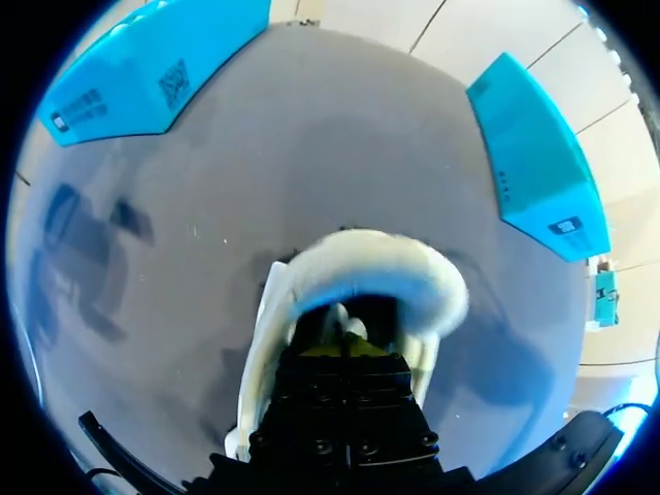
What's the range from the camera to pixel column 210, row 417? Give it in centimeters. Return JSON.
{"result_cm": 11.2}

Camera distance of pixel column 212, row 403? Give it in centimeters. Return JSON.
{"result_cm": 11.6}

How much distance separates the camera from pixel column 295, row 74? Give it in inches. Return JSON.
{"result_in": 7.6}

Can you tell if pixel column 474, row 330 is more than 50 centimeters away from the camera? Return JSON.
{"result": false}

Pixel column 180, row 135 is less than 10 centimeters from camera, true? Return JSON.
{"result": false}

